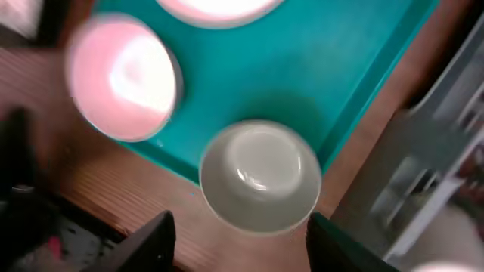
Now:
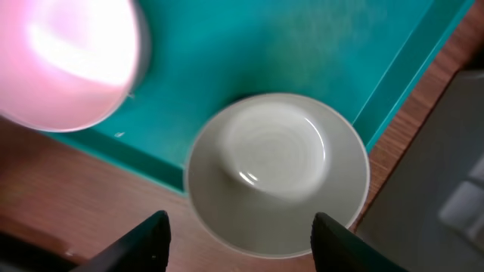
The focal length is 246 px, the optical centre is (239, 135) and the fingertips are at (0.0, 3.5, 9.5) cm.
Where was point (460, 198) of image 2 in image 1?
[381, 198]
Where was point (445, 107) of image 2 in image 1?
[388, 137]
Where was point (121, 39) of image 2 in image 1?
[166, 83]
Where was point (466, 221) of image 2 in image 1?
[386, 212]
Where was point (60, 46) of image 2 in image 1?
[129, 86]
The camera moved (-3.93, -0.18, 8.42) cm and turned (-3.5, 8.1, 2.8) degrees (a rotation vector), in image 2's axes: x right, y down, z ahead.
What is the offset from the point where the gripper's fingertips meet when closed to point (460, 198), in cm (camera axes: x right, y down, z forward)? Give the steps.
Match in image 1: (381, 198)
Lens distortion: small
Corrected for the turn = (381, 198) rotated by (3.5, -8.1, -2.8) degrees = (339, 173)
Parallax in x = 339 − 460 = -121 px
Pixels from centre = 339 − 239 = 100 px
Depth = (focal length × move right − pixels from centre × move ahead) ÷ parallax = (246 × (-3.93) − 100 × 8.42) ÷ (-121) = (-966.78 − 842) ÷ (-121) = -1808.78 ÷ (-121) = 14.9 cm
Right of the camera = (x − centre x) × depth ÷ focal length = (460 − 239) × 14.9 ÷ 246 = 13.4 cm
Down from the camera = (y − centre y) × depth ÷ focal length = (198 − 135) × 14.9 ÷ 246 = 3.8 cm
From the fingertips = (right, down, depth) − fingertips = (13.4, 3.8, 14.9) − (0.0, 3.5, 9.5) = (13.4, 0.3, 5.4) cm
Between the fingers? no
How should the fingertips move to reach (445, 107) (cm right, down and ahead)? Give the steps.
Match in image 1: (388, 137)
Lens distortion: small
Corrected for the turn = (388, 137) rotated by (3.5, -8.1, -2.8) degrees = (344, 116)
Parallax in x = 344 − 445 = -101 px
Pixels from centre = 344 − 239 = 105 px
Depth = (focal length × move right − pixels from centre × move ahead) ÷ parallax = (246 × (-3.93) − 105 × 8.42) ÷ (-101) = (-966.78 − 884.1) ÷ (-101) = -1850.88 ÷ (-101) = 18.3 cm
Right of the camera ≈ 15.5 cm
Down from the camera ≈ -2.1 cm
From the fingertips = (right, down, depth) − fingertips = (15.5, -2.1, 18.3) − (0.0, 3.5, 9.5) = (15.5, -5.6, 8.8) cm
Between the fingers? no
